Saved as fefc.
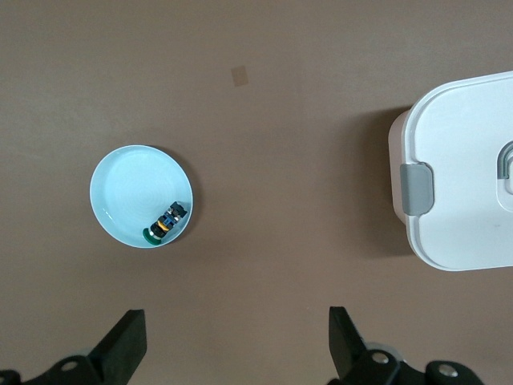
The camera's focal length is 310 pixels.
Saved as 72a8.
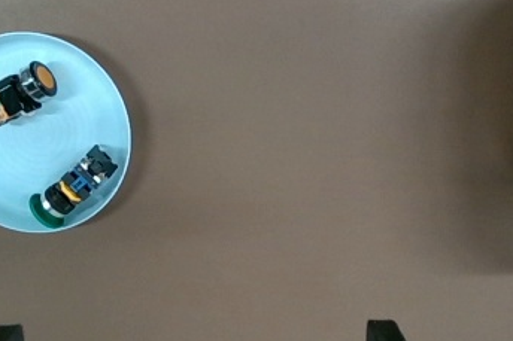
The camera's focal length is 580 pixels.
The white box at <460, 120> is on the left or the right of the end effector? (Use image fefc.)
Right.
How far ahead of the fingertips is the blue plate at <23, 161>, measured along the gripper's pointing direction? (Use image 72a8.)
380 millimetres.
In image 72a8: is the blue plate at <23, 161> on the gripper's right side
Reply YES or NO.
NO.
